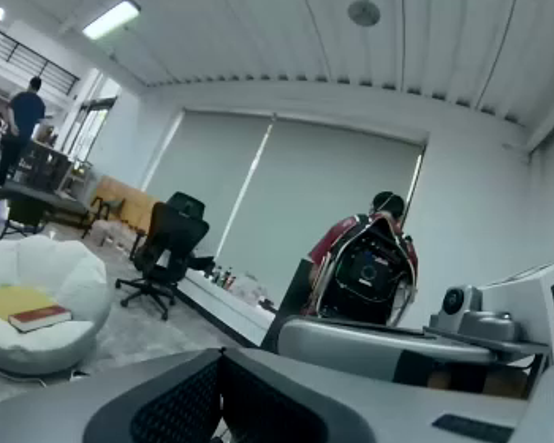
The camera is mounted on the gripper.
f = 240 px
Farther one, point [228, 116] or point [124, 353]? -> point [228, 116]
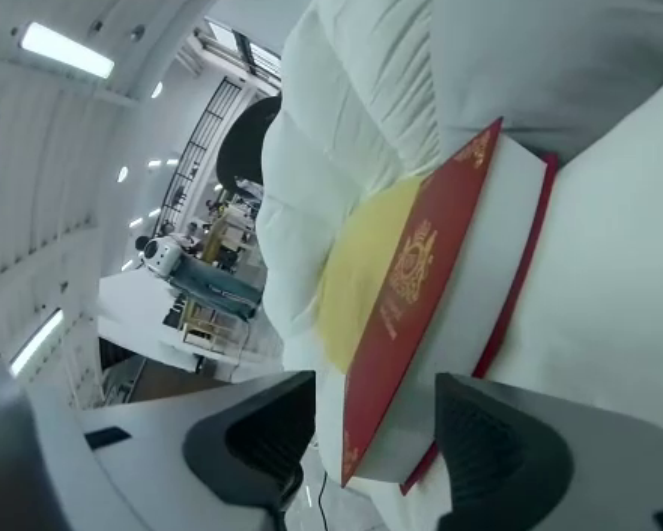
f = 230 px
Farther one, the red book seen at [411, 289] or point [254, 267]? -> point [254, 267]
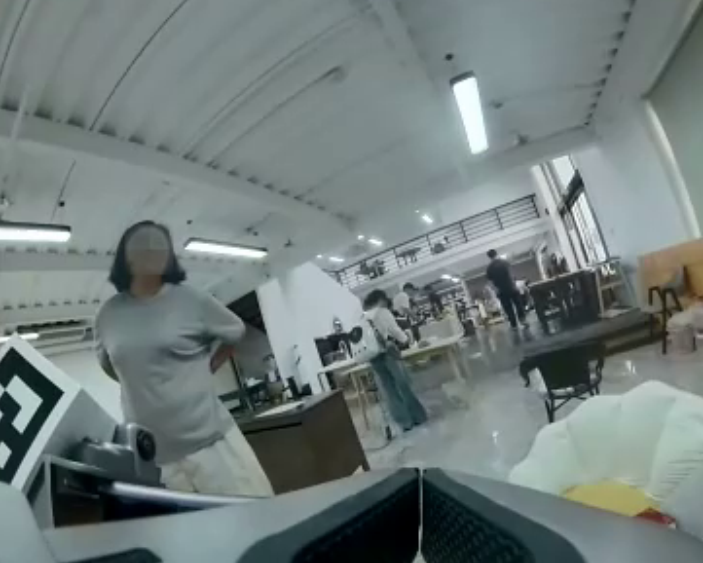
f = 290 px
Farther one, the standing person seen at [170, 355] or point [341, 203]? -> point [341, 203]
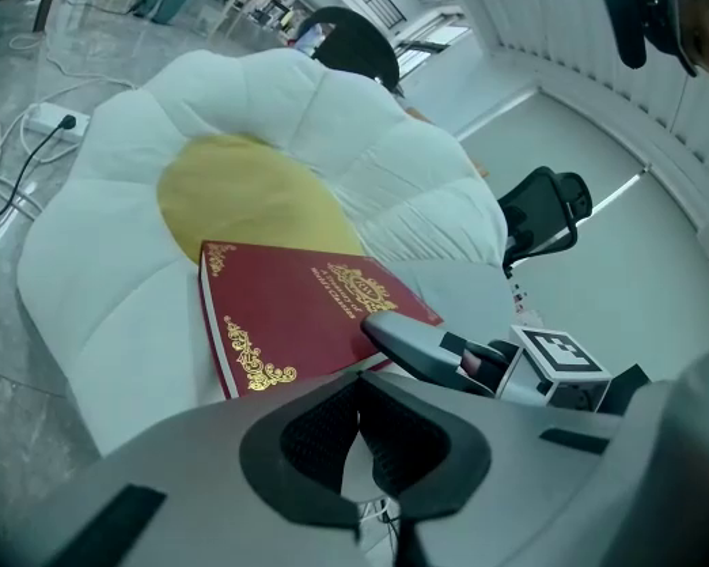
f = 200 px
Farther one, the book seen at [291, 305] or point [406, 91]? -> point [406, 91]
